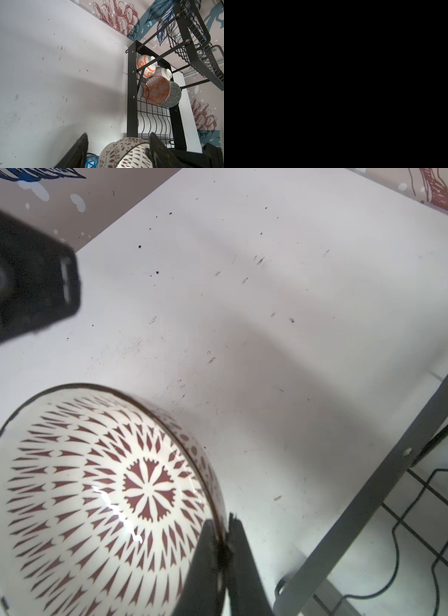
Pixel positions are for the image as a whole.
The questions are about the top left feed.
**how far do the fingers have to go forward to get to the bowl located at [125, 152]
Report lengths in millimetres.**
6 millimetres

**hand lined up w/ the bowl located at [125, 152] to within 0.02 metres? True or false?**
false

